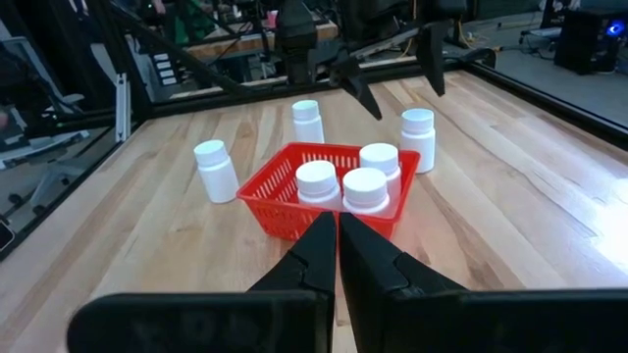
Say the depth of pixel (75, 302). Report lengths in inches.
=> 11.4 inches.
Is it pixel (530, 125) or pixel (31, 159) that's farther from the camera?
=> Pixel (31, 159).
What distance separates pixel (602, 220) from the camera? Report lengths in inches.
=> 11.3 inches.
